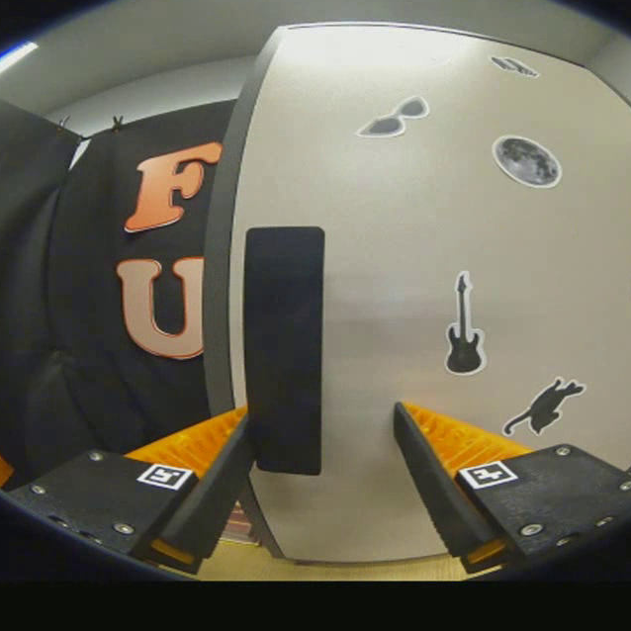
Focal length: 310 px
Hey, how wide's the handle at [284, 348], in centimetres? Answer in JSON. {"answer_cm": 3}
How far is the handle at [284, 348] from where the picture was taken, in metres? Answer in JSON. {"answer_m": 0.12}
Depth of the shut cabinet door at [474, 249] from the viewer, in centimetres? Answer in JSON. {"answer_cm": 14}
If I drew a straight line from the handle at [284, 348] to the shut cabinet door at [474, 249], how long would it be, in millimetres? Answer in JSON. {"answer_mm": 105}
